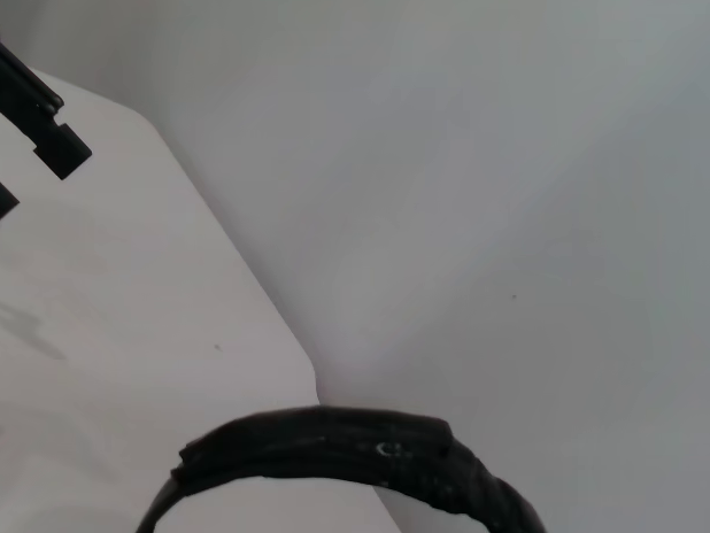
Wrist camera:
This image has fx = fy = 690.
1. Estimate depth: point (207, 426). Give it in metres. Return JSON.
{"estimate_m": 0.398}
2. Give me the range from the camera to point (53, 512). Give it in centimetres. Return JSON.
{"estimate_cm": 28.7}
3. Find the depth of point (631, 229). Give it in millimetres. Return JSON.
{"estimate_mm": 427}
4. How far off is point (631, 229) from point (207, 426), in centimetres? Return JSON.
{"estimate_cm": 27.9}
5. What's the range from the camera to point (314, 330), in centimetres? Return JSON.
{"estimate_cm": 57.4}
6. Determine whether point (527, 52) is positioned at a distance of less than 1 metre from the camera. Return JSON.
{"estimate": true}
